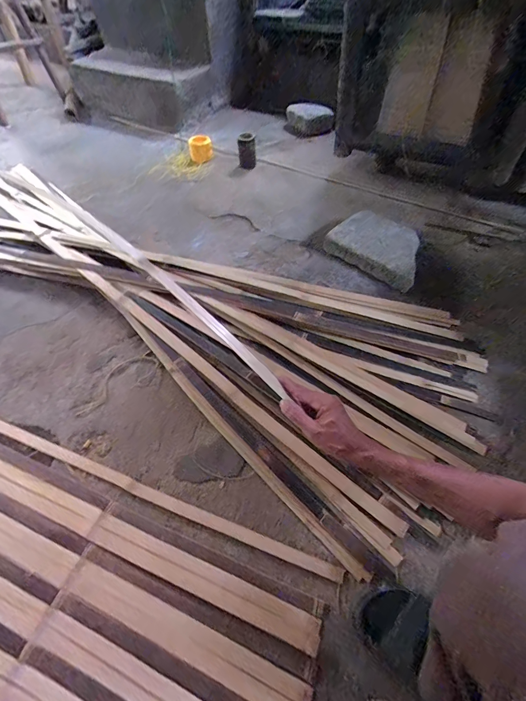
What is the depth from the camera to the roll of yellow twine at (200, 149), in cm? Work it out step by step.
Edge pixels: (200, 134), (200, 164)
Actual size parallel to the image plane: about 13.2 cm
Size in pixels = 164 - 134 = 30 px
Focal length: about 340 px
Depth = focal length * actual size / size in pixels = 340 * 13.2 / 30 = 149.6 cm
